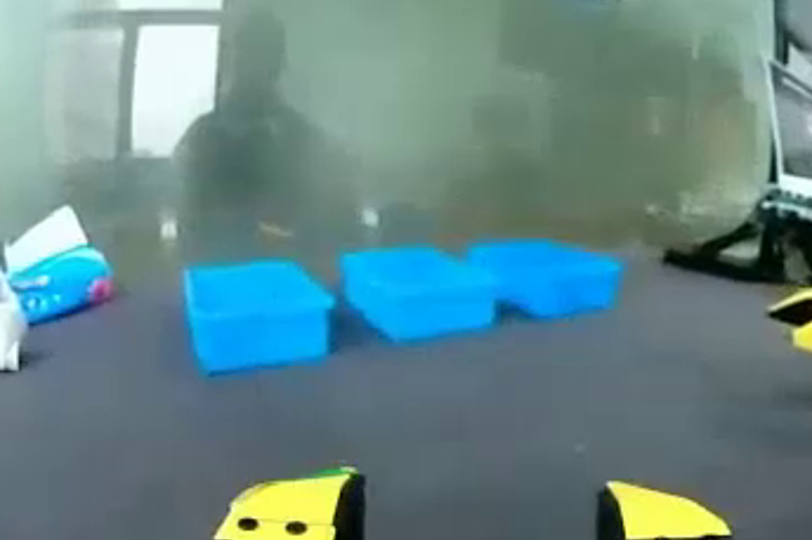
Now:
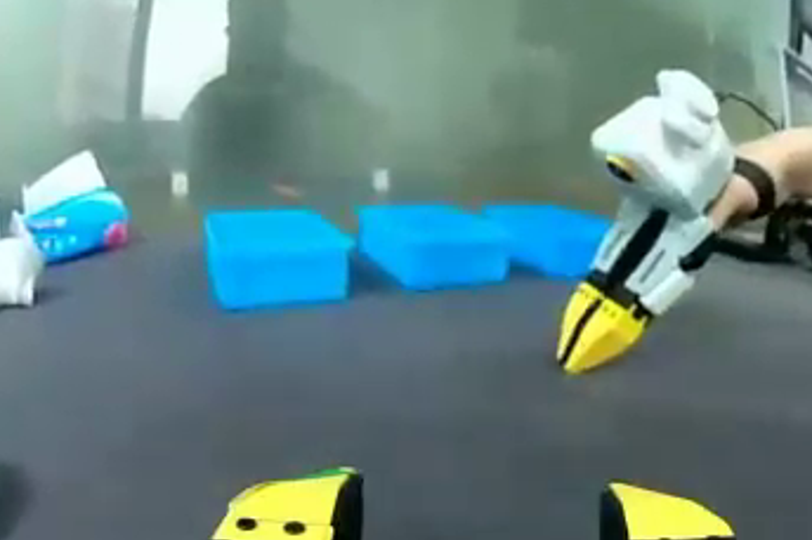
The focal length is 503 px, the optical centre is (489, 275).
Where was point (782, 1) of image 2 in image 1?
[765, 11]
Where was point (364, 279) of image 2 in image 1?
[348, 332]
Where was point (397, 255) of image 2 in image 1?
[381, 304]
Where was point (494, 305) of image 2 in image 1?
[483, 349]
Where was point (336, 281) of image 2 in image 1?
[317, 339]
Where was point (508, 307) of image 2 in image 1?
[497, 350]
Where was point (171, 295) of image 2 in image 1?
[156, 351]
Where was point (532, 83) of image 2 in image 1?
[515, 111]
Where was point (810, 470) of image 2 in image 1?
[811, 512]
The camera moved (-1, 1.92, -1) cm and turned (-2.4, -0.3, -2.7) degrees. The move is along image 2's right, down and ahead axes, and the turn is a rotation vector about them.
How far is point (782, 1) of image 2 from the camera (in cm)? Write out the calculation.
Same point in image 1: (765, 11)
Lens distortion: too large to triangulate
Depth: about 114.9 cm
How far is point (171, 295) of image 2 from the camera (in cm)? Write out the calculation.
Same point in image 1: (156, 351)
Lens distortion: too large to triangulate
Depth: about 37.8 cm
